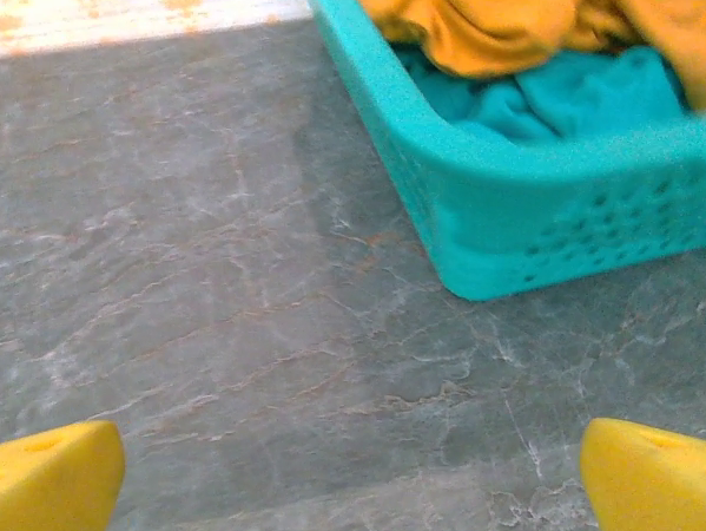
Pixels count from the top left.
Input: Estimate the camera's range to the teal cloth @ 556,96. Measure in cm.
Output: around 17.9cm
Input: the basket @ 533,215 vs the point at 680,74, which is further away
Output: the point at 680,74
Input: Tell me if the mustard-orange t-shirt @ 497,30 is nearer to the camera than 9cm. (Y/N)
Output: N
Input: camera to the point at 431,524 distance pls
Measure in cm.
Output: around 14.9cm
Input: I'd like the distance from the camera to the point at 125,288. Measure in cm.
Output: around 21.5cm
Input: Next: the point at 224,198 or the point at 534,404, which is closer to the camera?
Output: the point at 534,404
